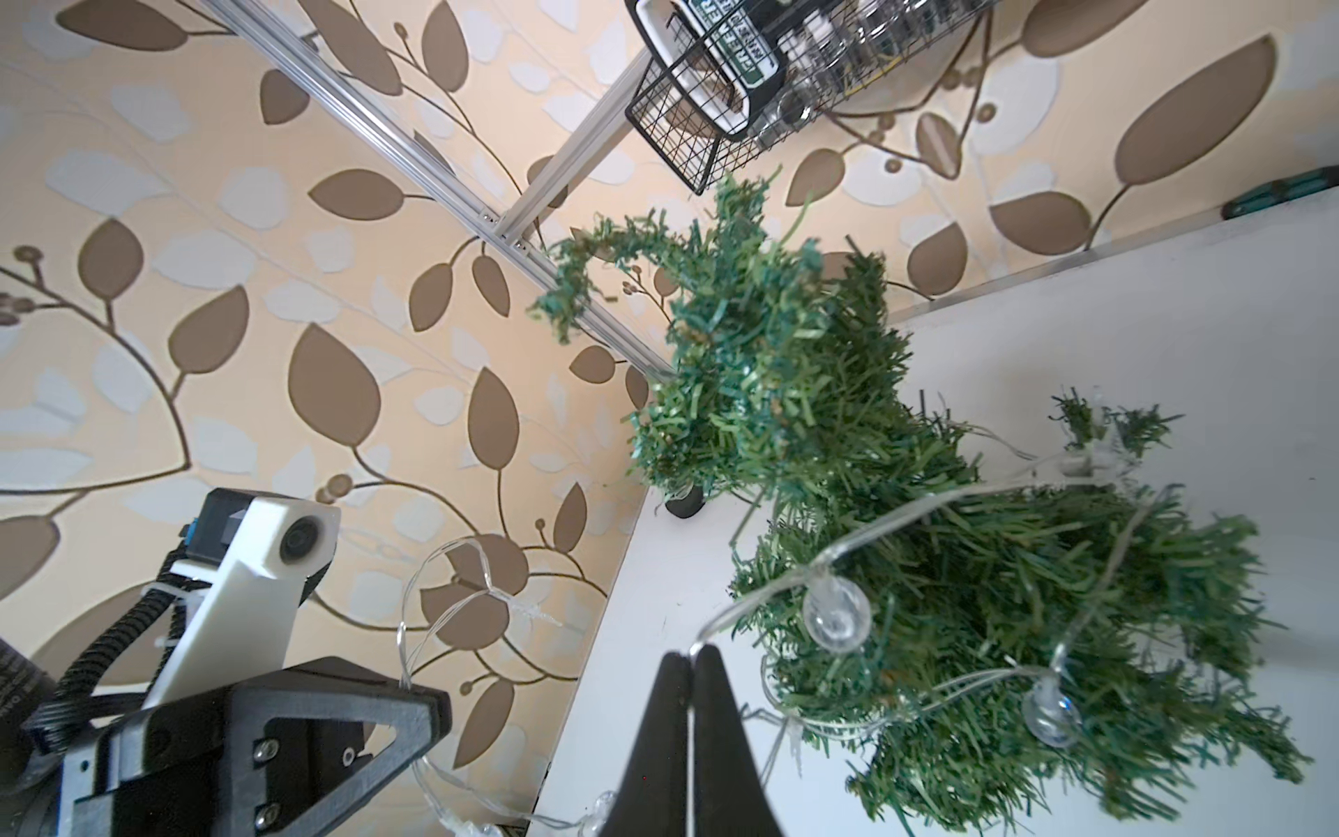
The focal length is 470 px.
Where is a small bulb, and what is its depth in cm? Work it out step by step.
Pixel: (1053, 719)
Opposite edges: (1030, 730), (1072, 701)
Size in the image = sqrt((1072 - 1030)**2 + (730 - 701)**2) = 51 px
True size ~ 1.7 cm
Distance from the camera = focal length * true size / size in the image = 470 * 1.7 / 51 = 15.7 cm
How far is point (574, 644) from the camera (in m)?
0.800
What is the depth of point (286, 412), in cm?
59.3
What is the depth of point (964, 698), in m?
0.174
